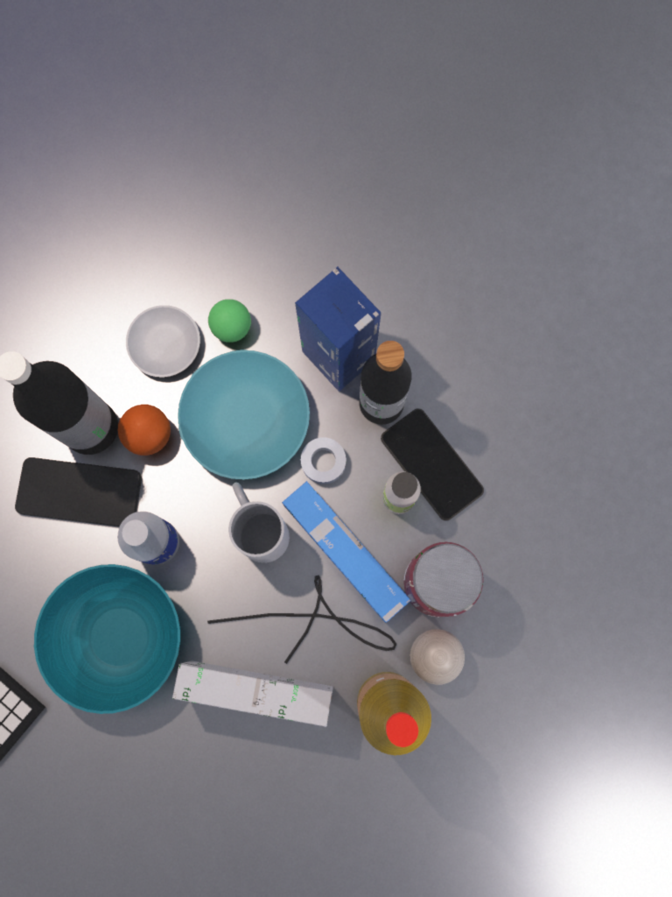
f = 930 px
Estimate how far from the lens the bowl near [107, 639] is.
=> 118.6 centimetres.
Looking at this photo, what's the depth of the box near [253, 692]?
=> 108.4 centimetres.
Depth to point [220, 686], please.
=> 108.6 centimetres.
